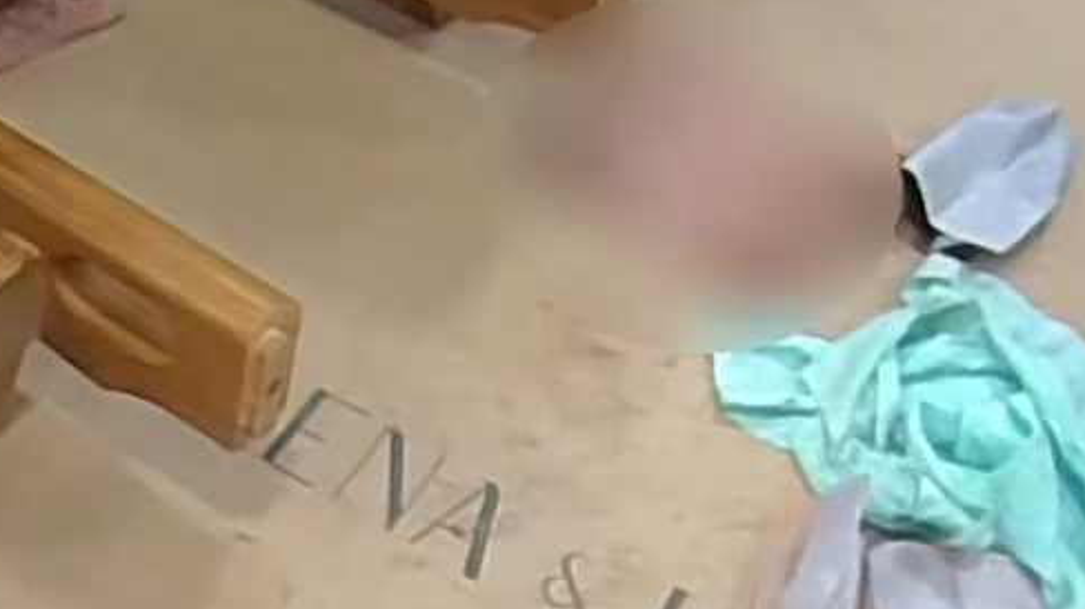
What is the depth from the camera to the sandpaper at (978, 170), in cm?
75.7
